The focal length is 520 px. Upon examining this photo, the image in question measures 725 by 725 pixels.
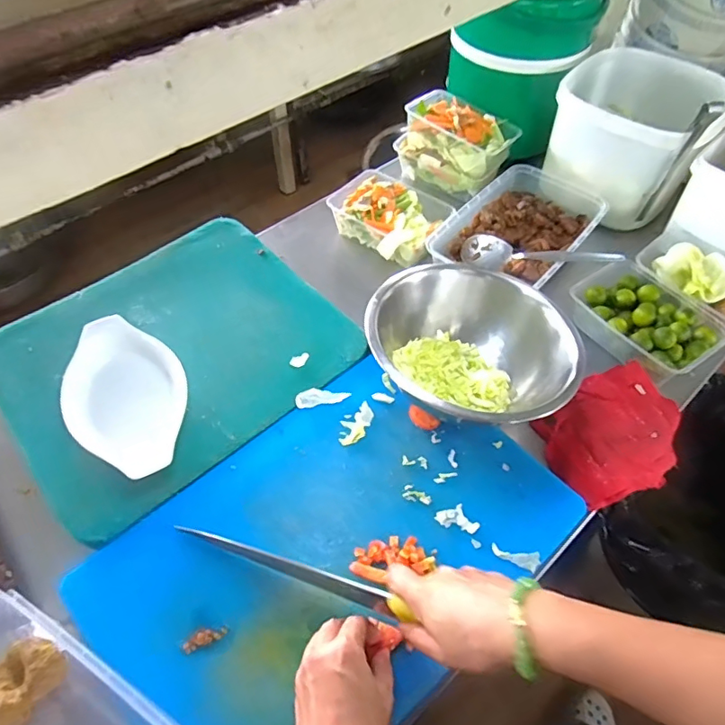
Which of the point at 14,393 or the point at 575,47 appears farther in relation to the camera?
the point at 575,47

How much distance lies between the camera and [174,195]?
188.6 centimetres

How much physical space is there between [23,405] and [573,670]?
23.85 inches

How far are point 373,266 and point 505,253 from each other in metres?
0.185

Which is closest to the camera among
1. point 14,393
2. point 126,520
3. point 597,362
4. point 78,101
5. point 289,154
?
point 78,101

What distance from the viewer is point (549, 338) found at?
60.5 cm

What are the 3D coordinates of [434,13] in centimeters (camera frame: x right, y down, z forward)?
(2.4, -11.4, 17.1)

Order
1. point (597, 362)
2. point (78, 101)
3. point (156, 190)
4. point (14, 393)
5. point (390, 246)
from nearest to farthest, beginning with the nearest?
1. point (78, 101)
2. point (14, 393)
3. point (597, 362)
4. point (390, 246)
5. point (156, 190)

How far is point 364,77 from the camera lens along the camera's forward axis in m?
1.950

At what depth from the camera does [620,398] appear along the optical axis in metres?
0.630

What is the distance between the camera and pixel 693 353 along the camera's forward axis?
2.070 feet

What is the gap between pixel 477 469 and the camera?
56.6 centimetres

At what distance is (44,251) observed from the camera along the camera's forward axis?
1739 millimetres

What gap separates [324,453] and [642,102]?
0.763 meters

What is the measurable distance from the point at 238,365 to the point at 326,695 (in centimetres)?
37.3

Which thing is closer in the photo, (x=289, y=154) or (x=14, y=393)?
(x=14, y=393)

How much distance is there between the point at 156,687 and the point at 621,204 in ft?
2.743

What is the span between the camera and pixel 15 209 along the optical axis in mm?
119

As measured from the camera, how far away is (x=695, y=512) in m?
1.070

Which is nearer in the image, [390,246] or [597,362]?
[597,362]

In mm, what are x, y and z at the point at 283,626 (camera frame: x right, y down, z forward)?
(-72, 241, 476)

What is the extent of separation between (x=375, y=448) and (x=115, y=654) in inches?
12.08

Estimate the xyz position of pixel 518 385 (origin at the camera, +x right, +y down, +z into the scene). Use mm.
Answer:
(189, 28, 630)
